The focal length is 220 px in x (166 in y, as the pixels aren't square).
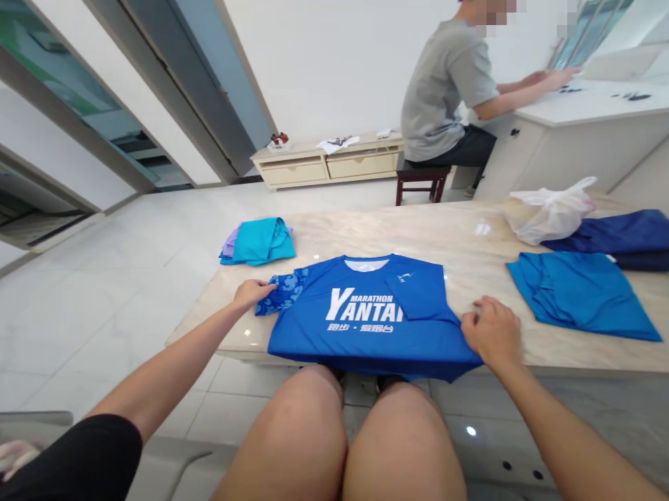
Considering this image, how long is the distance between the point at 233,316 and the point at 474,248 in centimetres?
66.9

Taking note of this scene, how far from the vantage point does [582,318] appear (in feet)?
1.37

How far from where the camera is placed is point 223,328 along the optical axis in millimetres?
403

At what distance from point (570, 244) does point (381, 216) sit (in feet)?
1.80

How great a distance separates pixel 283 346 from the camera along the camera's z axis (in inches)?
19.17

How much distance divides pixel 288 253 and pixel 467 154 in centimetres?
112.2

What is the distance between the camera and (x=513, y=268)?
0.56m

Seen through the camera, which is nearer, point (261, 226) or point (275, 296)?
point (275, 296)

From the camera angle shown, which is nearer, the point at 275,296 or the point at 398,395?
the point at 398,395

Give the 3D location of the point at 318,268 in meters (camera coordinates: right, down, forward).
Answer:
(-0.052, 0.072, 0.669)

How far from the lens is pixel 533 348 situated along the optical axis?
40.6cm

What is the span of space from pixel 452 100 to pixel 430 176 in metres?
0.42

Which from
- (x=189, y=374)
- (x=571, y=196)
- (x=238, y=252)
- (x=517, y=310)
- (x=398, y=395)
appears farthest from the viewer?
(x=238, y=252)

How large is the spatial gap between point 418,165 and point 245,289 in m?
1.19

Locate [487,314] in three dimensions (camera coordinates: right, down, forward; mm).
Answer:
(304, 170, 427)

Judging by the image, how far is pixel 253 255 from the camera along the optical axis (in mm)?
727

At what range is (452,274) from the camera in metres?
0.57

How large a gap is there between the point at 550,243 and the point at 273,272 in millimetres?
807

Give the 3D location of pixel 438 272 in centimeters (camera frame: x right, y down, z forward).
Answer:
(27.8, 8.0, 58.0)

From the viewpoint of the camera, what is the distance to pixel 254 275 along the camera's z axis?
0.71m

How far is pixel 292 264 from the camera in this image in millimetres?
724

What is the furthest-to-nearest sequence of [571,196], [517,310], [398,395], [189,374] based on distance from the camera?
[571,196]
[517,310]
[189,374]
[398,395]
